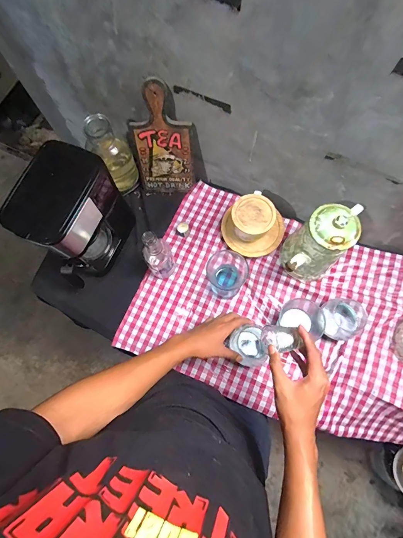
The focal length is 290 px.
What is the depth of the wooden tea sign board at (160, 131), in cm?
69.9
